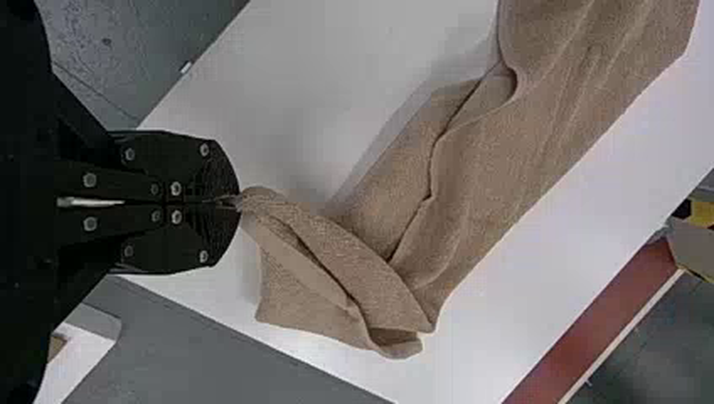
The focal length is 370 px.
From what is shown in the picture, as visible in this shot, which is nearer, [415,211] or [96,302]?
[415,211]

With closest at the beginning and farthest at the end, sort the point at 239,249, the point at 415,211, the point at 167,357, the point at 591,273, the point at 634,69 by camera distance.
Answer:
1. the point at 239,249
2. the point at 415,211
3. the point at 634,69
4. the point at 591,273
5. the point at 167,357

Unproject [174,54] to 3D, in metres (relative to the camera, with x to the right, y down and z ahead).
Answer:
(-0.457, -0.354, 0.880)

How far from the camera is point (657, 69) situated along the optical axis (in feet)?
1.33

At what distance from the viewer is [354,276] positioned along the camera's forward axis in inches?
11.28

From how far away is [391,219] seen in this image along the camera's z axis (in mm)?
333

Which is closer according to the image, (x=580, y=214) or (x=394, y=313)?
(x=394, y=313)

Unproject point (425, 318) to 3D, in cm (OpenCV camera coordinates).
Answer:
(5.7, 10.9, 33.4)

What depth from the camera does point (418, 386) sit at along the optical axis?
1.504 ft

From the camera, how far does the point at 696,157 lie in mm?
526

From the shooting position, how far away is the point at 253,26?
245 millimetres

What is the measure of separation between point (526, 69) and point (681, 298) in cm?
347.6

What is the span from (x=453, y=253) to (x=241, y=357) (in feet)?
4.05

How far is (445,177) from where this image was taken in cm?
33.5

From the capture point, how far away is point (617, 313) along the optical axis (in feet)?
7.95

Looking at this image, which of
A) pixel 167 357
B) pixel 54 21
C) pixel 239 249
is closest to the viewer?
pixel 239 249

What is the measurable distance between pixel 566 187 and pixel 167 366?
132.4 cm

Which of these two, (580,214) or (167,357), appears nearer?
(580,214)

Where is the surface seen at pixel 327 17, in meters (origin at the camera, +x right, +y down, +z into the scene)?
(-0.025, -0.132, 0.262)

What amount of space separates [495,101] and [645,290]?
114.44 inches

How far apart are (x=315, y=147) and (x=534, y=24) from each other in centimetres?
22.5

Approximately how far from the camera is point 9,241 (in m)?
0.10

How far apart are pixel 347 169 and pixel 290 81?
3.35 inches
